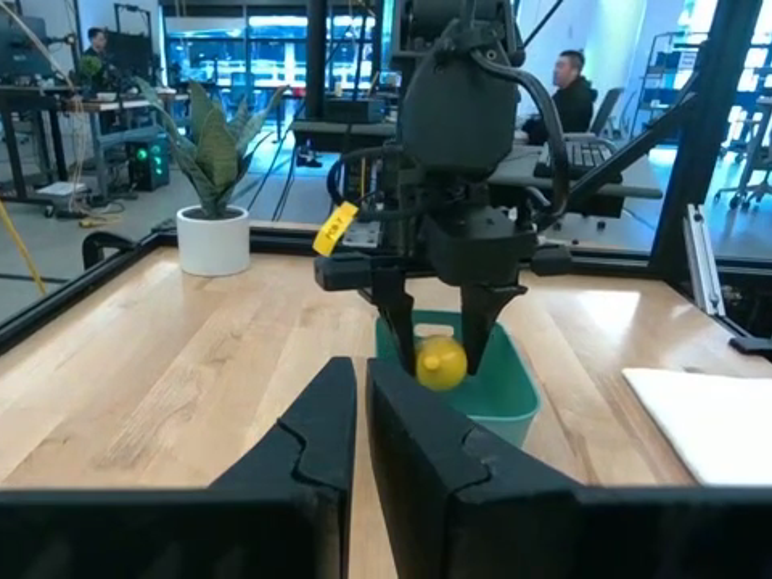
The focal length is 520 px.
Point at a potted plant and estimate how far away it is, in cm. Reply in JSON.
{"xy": [213, 158], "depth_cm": 63.1}
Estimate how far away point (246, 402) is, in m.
0.41
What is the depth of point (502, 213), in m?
0.32
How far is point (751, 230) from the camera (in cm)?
349.0
